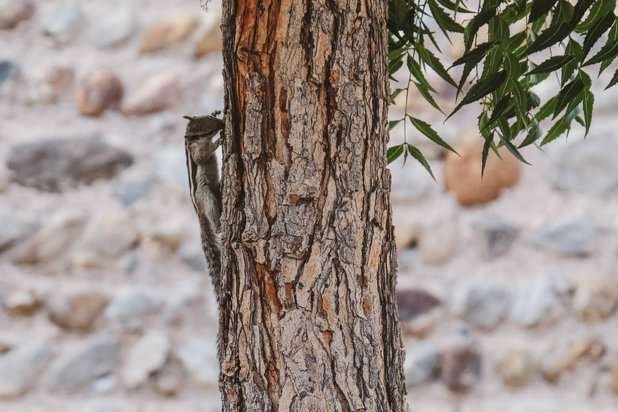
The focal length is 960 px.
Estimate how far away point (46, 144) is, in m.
1.838
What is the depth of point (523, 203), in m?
1.768
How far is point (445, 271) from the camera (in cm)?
180.0
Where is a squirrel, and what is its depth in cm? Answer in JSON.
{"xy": [205, 186], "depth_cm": 135.5}
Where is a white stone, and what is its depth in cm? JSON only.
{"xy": [145, 358], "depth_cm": 182.7}
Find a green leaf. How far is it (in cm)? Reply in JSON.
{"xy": [482, 89], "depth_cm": 104.7}
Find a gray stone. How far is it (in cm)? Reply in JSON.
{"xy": [65, 162], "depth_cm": 183.8}
